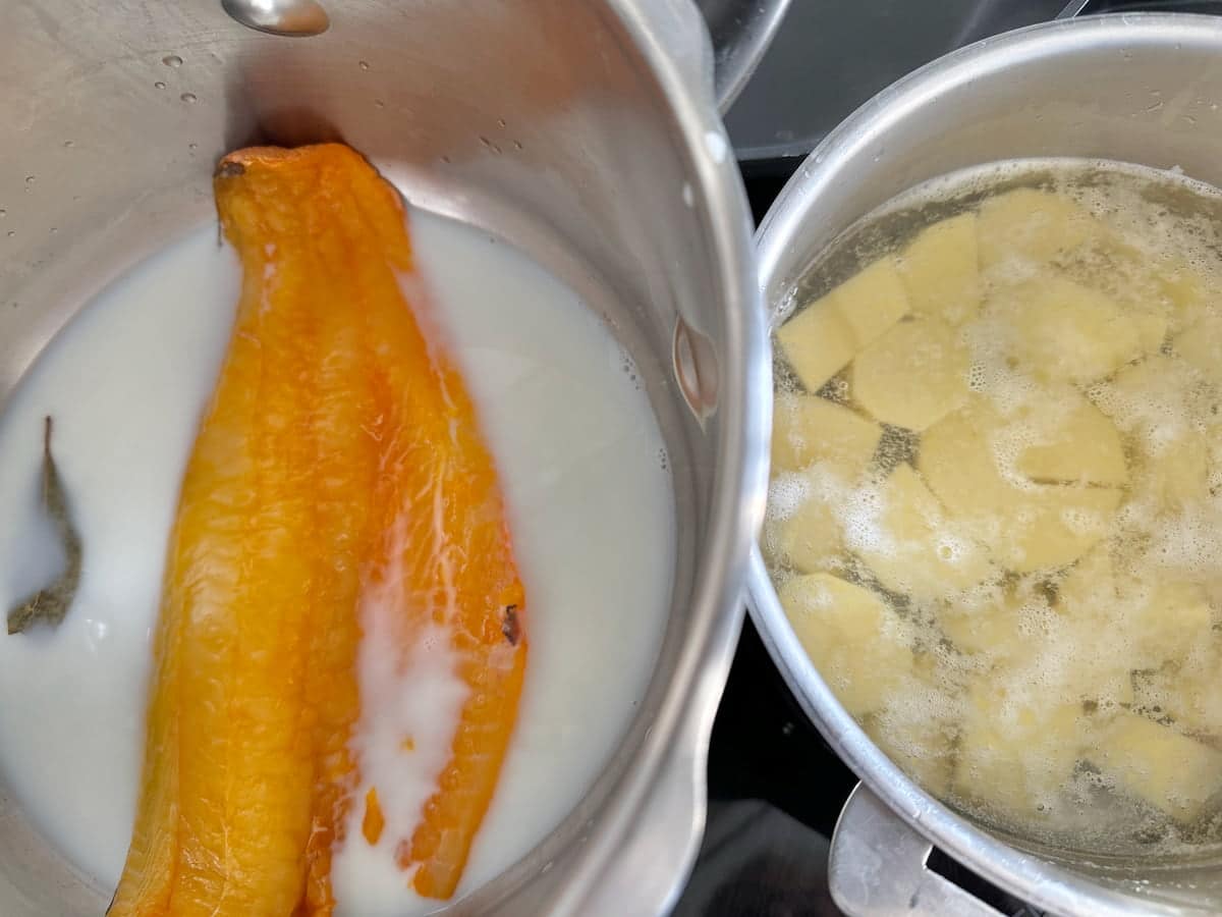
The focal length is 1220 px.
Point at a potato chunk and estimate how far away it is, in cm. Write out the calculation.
Location: (1009, 496)
Opposite edges: (924, 438), (1088, 548)
Size in pixels = √((1088 - 924)² + (548 - 438)²) = 197 px
Actual size ≈ 6.0 cm
Distance from the camera = focal length · actual size / size in pixels = 1220 · 6.0 / 197 = 37.2 cm
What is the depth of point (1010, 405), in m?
0.379
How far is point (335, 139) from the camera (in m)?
0.405
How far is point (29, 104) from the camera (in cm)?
36.4
